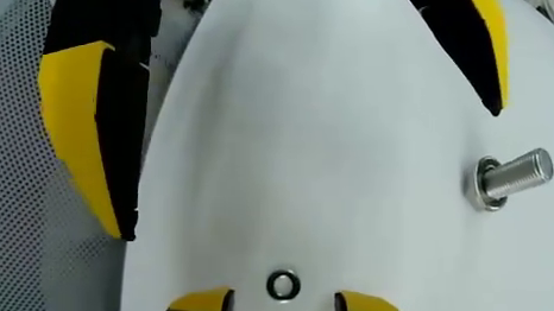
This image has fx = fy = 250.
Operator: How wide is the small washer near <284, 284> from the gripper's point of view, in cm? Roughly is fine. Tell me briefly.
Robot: To fit around the small washer near <284, 284>, the fingers should spread 2 cm.
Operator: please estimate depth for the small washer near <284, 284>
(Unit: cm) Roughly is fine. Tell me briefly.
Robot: Looking through the camera, the small washer near <284, 284> is about 14 cm away.
